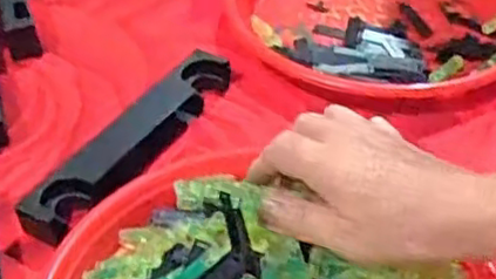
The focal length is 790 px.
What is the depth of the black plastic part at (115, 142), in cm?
53.9
